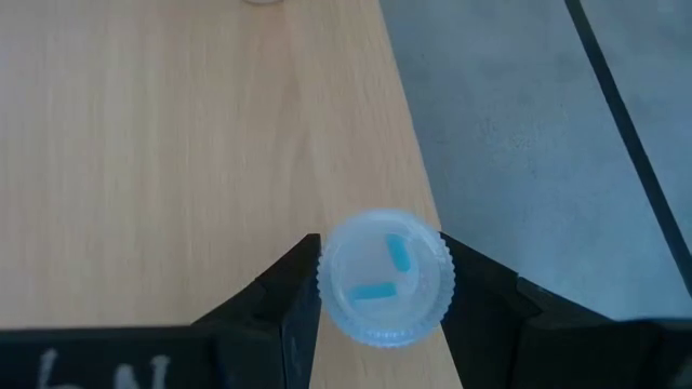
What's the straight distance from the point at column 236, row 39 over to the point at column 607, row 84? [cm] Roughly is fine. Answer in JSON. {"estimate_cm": 172}
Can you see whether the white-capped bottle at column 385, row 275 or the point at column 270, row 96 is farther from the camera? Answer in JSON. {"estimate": "point at column 270, row 96"}
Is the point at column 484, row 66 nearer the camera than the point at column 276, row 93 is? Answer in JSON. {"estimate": false}
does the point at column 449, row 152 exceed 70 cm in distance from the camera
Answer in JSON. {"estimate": true}
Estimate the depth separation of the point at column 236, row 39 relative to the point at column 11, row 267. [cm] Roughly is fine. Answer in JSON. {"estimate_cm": 3}
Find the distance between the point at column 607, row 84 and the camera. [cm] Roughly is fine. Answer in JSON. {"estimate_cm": 141}
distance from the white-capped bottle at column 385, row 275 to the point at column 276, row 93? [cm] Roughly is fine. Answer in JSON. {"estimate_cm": 11}
